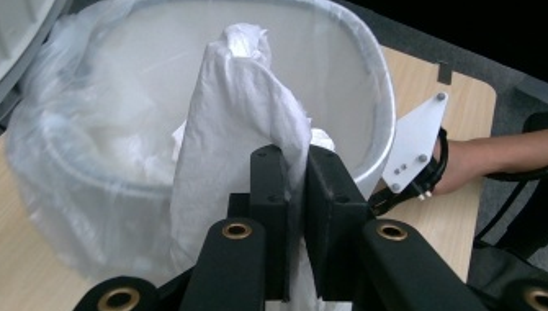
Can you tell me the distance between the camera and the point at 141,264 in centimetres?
18.6

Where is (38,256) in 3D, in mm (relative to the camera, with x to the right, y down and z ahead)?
(-259, 111, 378)

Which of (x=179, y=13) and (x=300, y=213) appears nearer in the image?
(x=300, y=213)

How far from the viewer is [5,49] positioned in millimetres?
166

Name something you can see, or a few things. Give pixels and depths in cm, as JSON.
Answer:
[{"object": "thin white plastic liner bag", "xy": [233, 118], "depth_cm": 11.5}]

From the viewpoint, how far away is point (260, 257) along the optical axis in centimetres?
6.4

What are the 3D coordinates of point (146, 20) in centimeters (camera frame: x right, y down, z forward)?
(-9.7, -10.3, 26.5)

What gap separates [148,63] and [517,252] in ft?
2.353

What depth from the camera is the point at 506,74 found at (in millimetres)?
1579

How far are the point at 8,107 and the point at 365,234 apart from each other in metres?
0.191

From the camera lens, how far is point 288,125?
0.341 ft

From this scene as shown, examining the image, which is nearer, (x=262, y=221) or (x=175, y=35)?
(x=262, y=221)

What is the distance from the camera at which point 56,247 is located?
0.202 meters

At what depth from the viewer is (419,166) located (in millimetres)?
309

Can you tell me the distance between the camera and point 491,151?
409 mm

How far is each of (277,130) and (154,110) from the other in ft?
0.749

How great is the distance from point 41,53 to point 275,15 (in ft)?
0.548

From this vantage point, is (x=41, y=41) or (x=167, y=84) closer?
(x=41, y=41)
